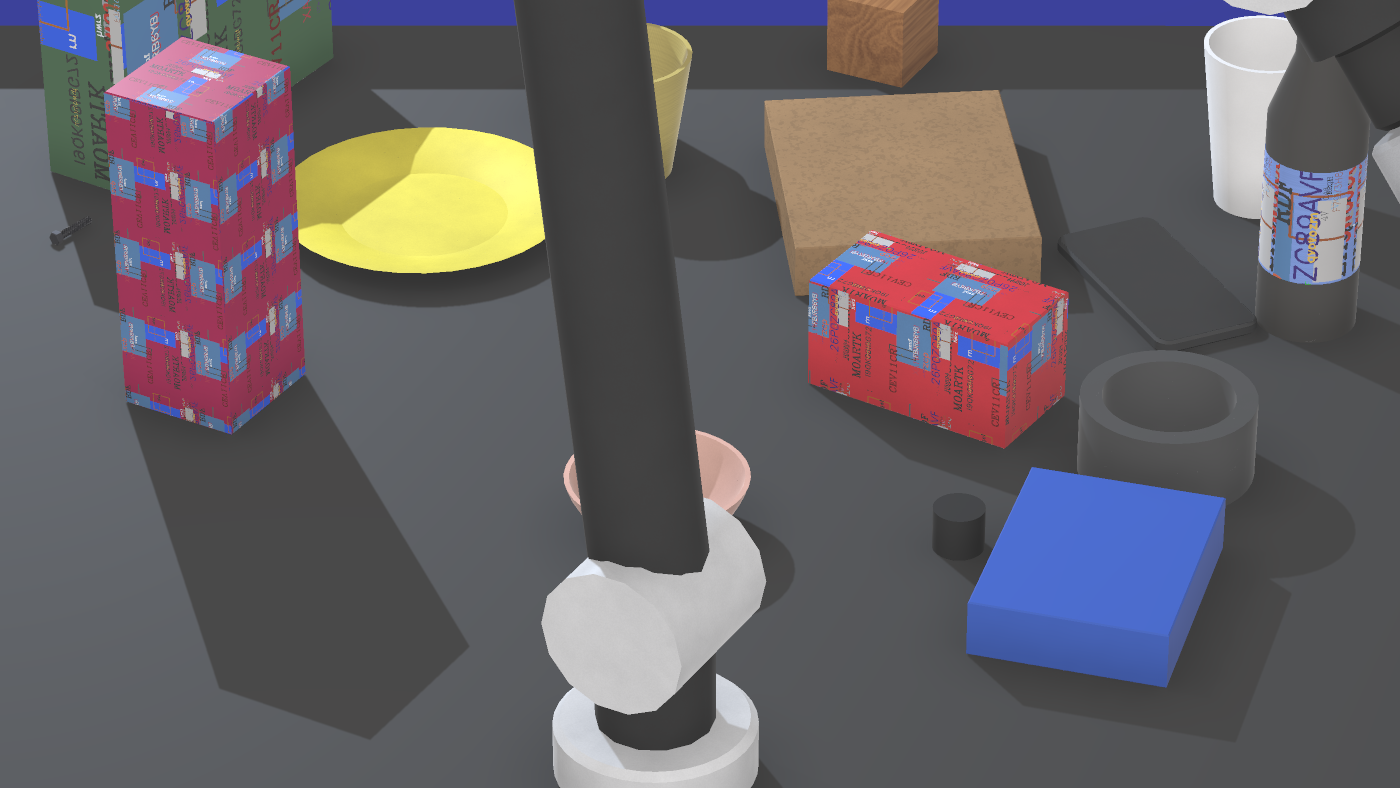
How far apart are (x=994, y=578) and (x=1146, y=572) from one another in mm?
82

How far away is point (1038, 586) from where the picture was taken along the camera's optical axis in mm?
2784

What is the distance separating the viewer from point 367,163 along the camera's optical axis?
3.232 metres

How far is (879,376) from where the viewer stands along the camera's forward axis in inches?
117.82

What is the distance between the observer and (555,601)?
261.6 cm

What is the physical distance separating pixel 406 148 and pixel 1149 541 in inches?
25.48

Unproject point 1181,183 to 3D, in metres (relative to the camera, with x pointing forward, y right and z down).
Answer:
(3.228, 0.300, -0.131)

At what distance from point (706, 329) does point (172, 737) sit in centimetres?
50.2

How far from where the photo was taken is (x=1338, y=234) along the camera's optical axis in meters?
3.028

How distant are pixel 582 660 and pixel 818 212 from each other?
1.888 feet

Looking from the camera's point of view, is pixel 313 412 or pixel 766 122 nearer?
pixel 313 412

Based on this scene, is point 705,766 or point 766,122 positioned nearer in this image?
point 705,766

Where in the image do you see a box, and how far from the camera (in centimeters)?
(206, 233), 291.5 centimeters

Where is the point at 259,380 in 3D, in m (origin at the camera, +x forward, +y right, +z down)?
(2.991, -0.254, -0.008)

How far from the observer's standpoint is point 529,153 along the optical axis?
3233 millimetres

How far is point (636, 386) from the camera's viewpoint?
255.0cm

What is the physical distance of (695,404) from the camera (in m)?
3.007

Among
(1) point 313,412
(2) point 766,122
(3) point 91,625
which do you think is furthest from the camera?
(2) point 766,122
